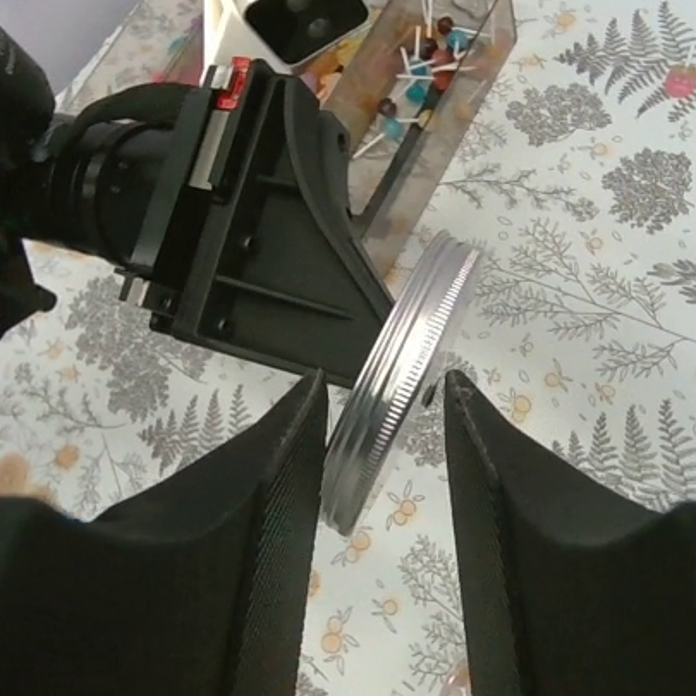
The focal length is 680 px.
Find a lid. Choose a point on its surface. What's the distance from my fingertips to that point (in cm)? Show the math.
Where the fingertips would meet: at (384, 386), depth: about 14.9 cm
Lid: at (399, 377), depth: about 14.8 cm
Ahead = object depth - fingertip depth = 14.8 - 14.9 = -0.1 cm
Right of the fingertips: about 0.3 cm
Down from the fingertips: about -0.2 cm
Distance = sqrt(ahead^2 + right^2 + down^2) = sqrt((-0.1)^2 + 0.3^2 + (-0.2)^2) = 0.4 cm
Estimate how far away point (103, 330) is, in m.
0.546
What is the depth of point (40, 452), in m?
0.522
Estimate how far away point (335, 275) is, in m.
0.232
